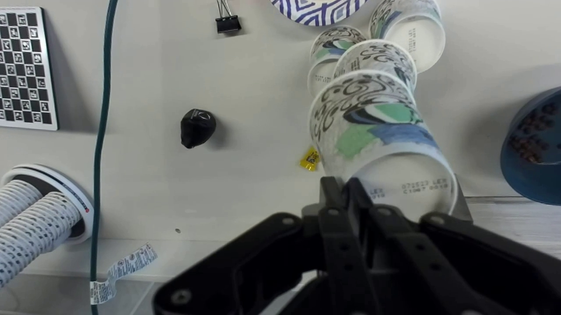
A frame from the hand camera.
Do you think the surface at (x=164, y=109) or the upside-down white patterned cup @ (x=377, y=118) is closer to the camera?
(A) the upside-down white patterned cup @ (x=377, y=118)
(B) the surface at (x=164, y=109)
A

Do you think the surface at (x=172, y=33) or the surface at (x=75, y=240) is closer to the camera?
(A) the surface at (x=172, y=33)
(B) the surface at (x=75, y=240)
A

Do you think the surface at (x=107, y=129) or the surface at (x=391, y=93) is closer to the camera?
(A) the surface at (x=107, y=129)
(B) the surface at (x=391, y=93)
B

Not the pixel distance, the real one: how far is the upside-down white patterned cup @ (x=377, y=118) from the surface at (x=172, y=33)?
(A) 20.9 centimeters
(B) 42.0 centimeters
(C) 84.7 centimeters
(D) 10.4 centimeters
B

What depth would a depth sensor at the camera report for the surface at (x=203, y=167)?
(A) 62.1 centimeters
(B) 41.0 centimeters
A

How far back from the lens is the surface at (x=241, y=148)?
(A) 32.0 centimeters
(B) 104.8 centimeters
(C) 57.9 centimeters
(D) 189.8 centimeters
C

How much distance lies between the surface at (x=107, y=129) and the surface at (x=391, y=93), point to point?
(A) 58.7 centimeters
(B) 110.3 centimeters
A

